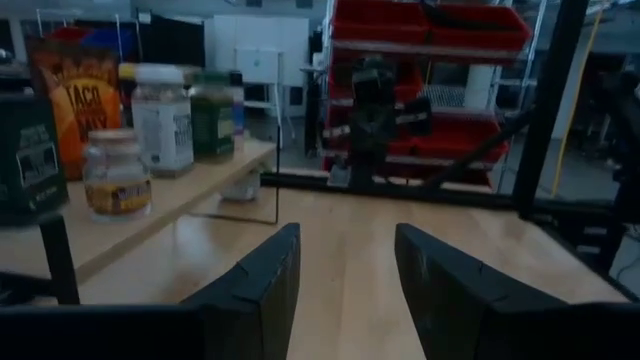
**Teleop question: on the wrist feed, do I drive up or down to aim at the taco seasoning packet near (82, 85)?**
Up.

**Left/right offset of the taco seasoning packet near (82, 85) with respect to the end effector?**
22.6 cm to the left.

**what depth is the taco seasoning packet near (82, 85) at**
28.7 cm.

